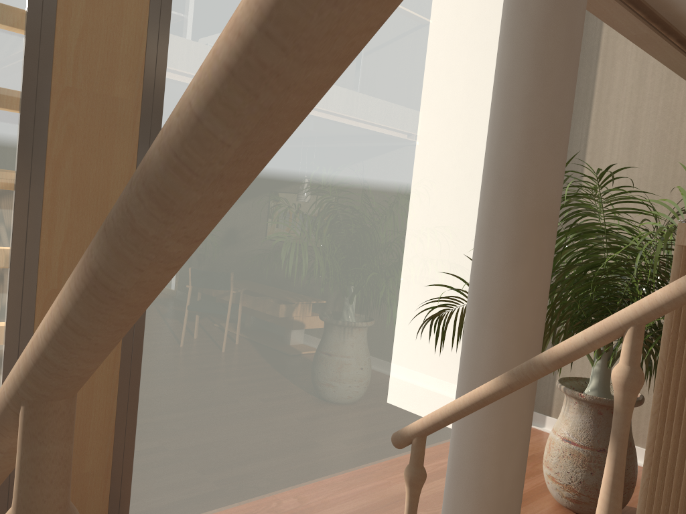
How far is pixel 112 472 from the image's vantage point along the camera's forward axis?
263cm

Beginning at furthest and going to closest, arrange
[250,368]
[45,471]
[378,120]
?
[378,120] → [250,368] → [45,471]

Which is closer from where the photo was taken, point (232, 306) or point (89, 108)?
point (89, 108)

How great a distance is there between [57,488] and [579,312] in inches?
136

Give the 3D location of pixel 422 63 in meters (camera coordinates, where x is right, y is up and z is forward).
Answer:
(0.50, 1.21, 3.72)

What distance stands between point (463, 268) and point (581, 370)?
4.50ft

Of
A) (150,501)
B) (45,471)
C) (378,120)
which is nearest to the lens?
(45,471)

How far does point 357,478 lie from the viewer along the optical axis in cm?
362

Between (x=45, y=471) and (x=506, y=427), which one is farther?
(x=506, y=427)

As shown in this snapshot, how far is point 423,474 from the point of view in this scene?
1.32 m

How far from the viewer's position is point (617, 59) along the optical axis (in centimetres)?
458

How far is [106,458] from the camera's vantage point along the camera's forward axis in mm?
2607

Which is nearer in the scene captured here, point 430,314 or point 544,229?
point 544,229

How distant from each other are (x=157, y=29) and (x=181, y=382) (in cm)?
160

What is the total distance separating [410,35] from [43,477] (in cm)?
364

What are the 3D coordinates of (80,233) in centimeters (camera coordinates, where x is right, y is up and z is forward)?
(-107, 9, 242)

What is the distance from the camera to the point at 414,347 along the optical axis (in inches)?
158

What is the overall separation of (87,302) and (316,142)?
9.87ft

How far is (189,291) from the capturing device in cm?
280

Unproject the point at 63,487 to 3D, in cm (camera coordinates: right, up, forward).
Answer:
(-17, -14, 36)

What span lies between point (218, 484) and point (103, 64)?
2.08m

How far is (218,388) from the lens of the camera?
2.98 meters

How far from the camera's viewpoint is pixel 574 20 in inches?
56.0
